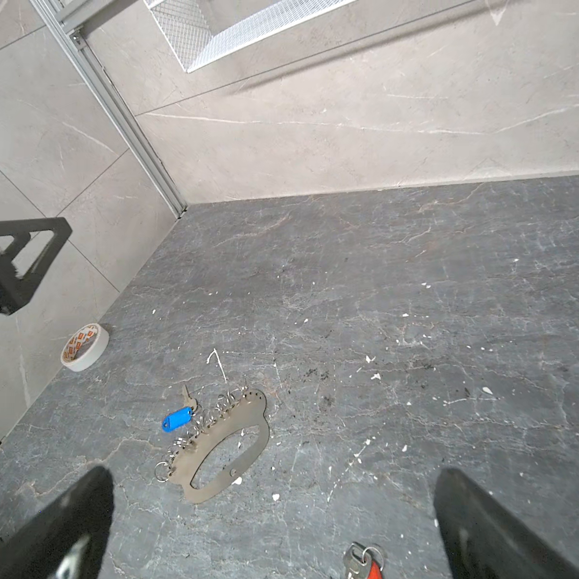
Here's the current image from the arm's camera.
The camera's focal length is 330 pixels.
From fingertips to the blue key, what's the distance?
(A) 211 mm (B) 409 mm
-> B
